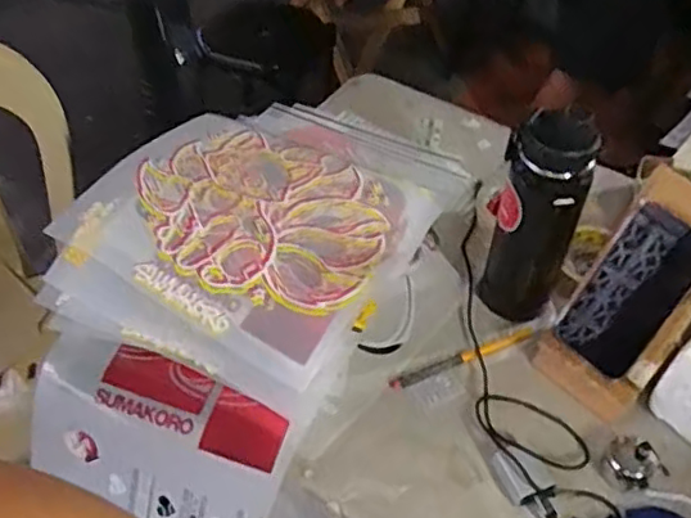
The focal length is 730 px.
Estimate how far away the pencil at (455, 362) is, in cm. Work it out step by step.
Edges: (390, 387), (537, 328)
Real size across the line of sight ≈ 17.0 cm
Size in pixels = sqrt((537 - 390)^2 + (387 - 328)^2) = 158 px
Distance from the camera = focal length * real size / size in pixels = 730 * 17.0 / 158 = 78.5 cm
